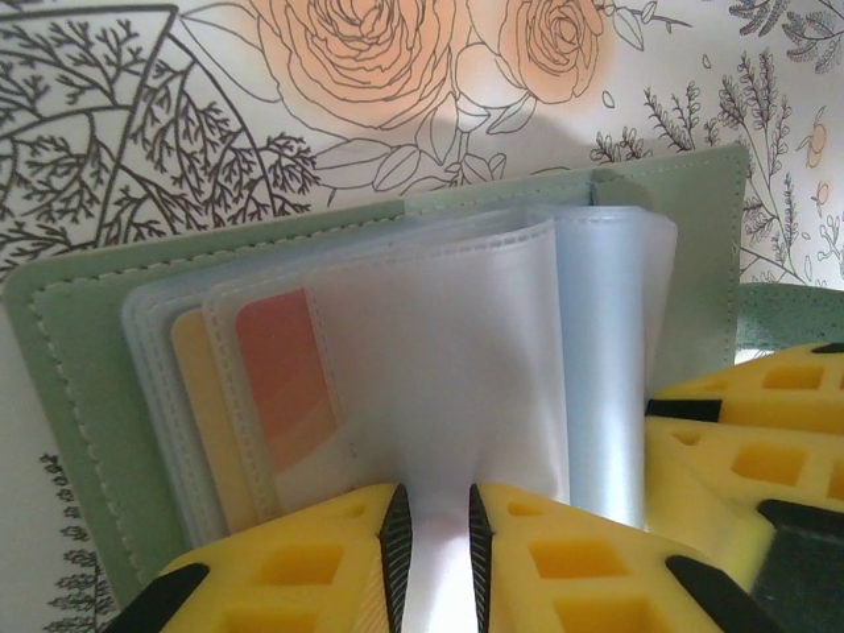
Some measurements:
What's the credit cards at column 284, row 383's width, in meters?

Best guess: 0.011 meters.

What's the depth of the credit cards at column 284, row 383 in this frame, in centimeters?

I'd estimate 7.7 centimeters.

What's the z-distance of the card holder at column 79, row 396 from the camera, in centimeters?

7.0 centimeters or so.

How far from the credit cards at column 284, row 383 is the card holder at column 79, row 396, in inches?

My estimate is 1.1 inches.

